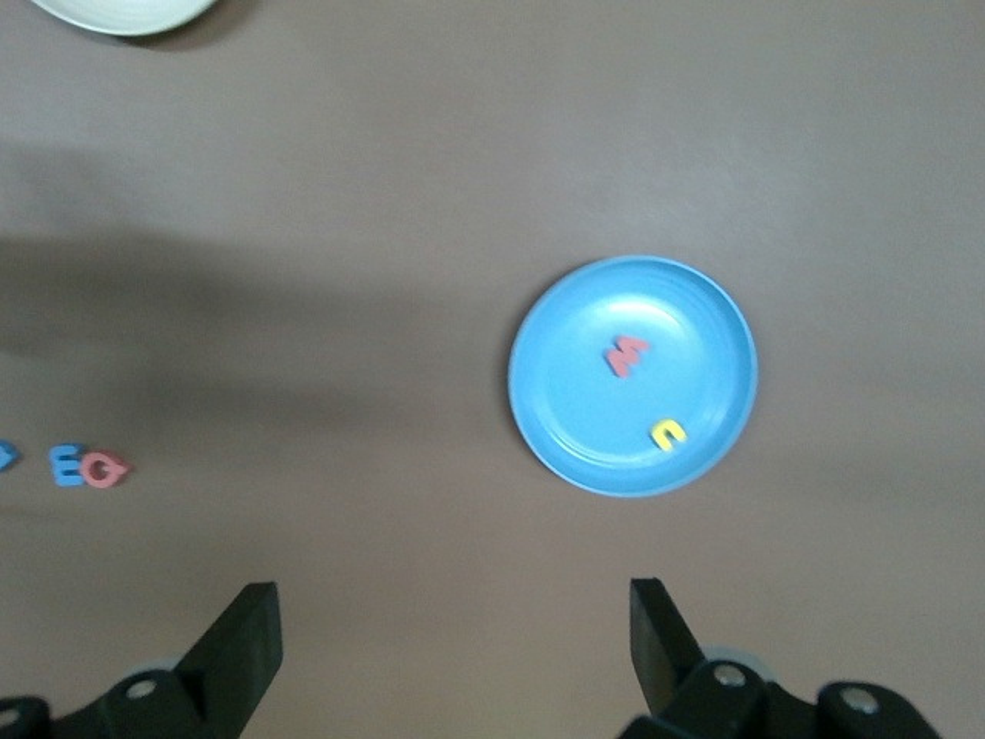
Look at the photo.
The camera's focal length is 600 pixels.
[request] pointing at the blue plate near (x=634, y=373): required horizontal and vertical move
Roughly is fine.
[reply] Right by 13 centimeters, then up by 2 centimeters.
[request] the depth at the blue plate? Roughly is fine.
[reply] 49 centimeters.
